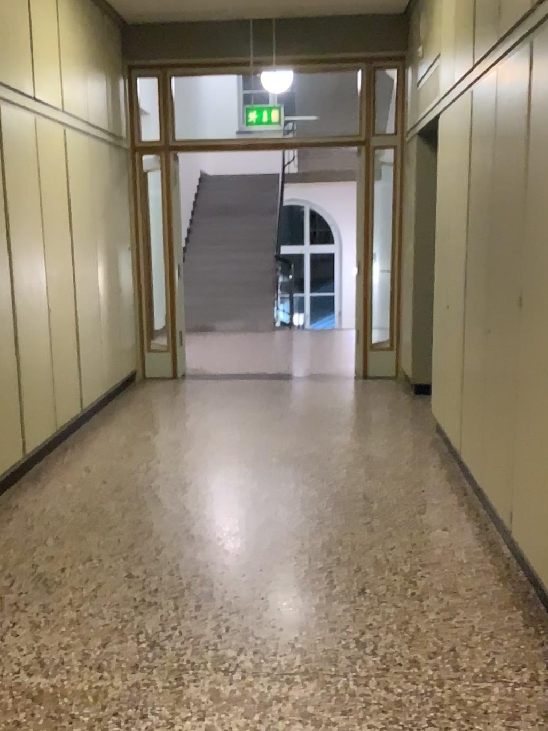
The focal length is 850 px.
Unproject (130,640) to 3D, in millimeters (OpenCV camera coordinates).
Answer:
(-520, 992, 3049)

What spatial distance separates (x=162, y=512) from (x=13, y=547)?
0.81 metres

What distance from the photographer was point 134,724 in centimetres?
253

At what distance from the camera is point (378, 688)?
8.97 ft

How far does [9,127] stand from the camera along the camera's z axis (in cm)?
488

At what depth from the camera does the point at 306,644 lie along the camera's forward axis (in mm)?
3028

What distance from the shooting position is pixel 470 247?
4.55 m

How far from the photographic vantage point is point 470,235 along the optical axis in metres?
4.55

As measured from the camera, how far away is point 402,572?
365cm

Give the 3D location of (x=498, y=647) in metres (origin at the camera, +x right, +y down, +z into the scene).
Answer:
(0.78, 0.98, 2.98)

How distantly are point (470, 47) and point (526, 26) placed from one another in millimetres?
1250

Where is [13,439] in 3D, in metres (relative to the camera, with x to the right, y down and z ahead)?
(-1.51, 0.43, 4.90)

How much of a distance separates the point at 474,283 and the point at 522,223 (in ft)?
3.32

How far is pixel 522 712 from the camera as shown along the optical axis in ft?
8.51

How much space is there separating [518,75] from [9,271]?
2908 mm

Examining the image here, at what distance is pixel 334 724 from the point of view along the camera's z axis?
253cm
